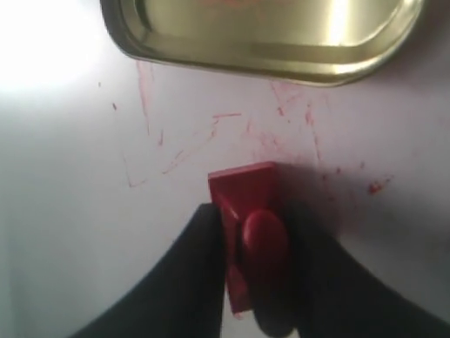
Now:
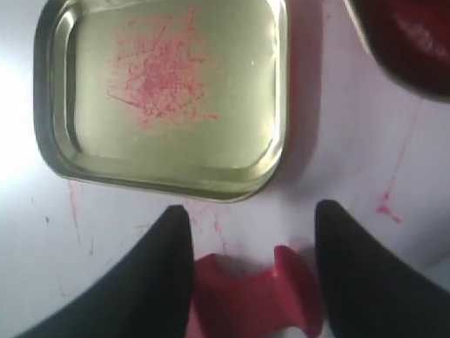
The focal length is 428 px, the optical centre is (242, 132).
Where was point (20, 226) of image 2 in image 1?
[87, 112]
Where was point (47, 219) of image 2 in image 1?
[114, 106]
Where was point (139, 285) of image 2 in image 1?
on the gripper
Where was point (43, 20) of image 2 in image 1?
out of view
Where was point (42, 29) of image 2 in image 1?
out of view
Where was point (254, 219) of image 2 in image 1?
[359, 110]
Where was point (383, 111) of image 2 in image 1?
out of view
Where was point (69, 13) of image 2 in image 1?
out of view
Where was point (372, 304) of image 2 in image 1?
on the gripper
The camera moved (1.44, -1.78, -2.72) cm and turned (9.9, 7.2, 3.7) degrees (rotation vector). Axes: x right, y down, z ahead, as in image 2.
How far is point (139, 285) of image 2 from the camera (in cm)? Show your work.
Match in image 1: it moves with the camera, so can't triangulate
Depth by eye ≈ 8.2 cm
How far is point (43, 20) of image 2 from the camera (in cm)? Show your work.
Match in image 1: out of view, so can't triangulate
Depth by eye ≈ 21.8 cm
